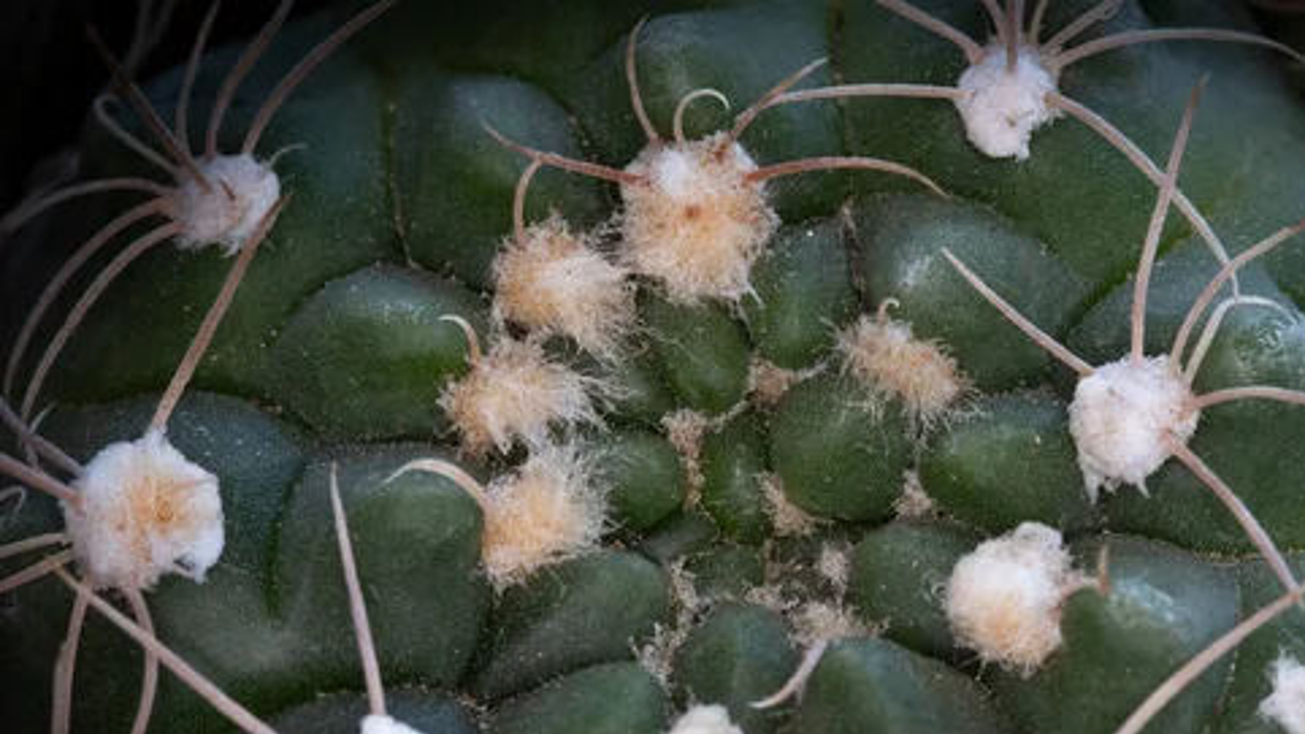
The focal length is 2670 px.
Operator: what is distance of the smooth green segment at column 1235, row 429 to the camera
Answer in meters. Reply in plain English.
Robot: Approximately 0.119 m.
Operator: From this vantage point, how far off is the spot at pixel column 640, row 529 (meters)? Reply in plain English.
Robot: It's about 0.124 m away.
Operator: How far apart, point to point, are the spot at pixel column 499, row 44 and the spot at pixel column 932, row 188 (meters)? Reply in plain English.
Robot: Estimated: 0.023 m.
Operator: What's the depth of the spot at pixel column 932, row 188 in this frame (meters)? Reply in plain English.
Robot: Roughly 0.122 m.
Operator: I'm wondering how far the spot at pixel column 640, row 529 is from the smooth green segment at column 1235, row 429. Answer in meters. Reply in plain English.
Robot: 0.028 m or so.
Operator: How far away from the viewer does the spot at pixel column 499, row 44 sit (meters)? Reply in plain English.
Robot: Maybe 0.128 m.
